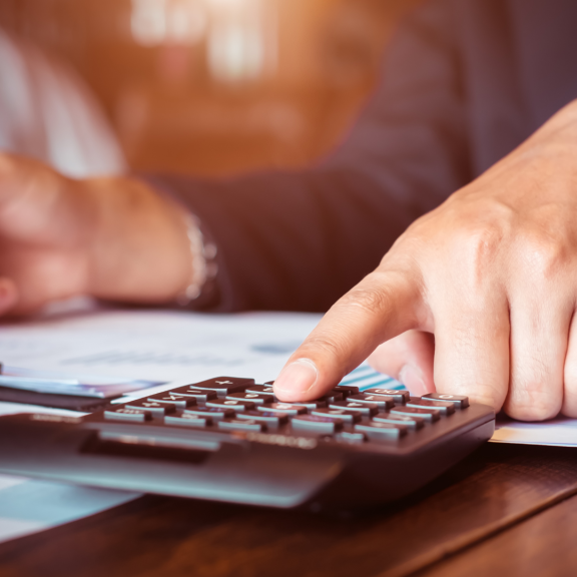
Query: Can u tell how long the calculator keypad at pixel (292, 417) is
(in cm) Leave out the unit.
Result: 10.4
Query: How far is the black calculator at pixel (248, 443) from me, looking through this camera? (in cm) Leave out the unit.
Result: 25.1
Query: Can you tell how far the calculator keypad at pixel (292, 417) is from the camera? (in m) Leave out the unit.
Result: 0.281
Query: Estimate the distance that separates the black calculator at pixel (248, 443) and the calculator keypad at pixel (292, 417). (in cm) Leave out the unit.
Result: 3.1
